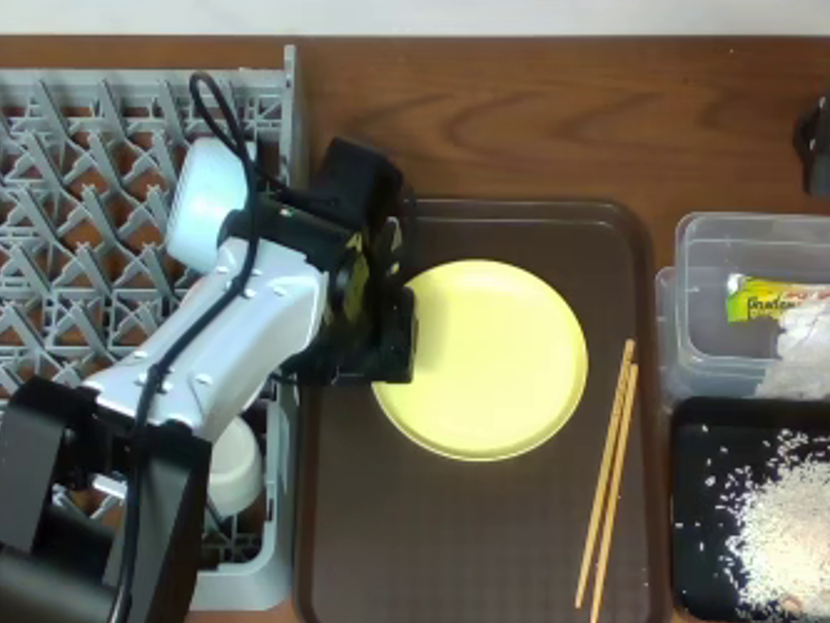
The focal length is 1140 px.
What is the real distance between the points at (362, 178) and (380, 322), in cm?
12.3
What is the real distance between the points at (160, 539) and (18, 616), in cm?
8.4
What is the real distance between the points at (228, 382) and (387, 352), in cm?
27.8
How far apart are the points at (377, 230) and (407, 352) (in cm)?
10.3
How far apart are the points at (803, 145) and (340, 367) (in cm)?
35.6
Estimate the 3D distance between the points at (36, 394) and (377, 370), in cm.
35.7
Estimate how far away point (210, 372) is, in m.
0.56
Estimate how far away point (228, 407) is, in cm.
58.6
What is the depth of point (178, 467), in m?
0.50
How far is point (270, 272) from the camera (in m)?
0.63
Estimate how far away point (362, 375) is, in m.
0.84
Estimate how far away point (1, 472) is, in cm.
51.3
